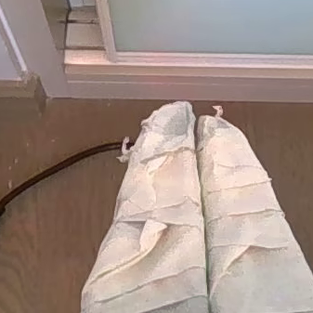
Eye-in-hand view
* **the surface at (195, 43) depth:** 73.5 cm
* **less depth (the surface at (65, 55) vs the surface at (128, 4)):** the surface at (128, 4)
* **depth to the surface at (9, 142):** 79.3 cm
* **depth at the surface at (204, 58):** 76.4 cm
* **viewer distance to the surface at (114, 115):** 80.8 cm
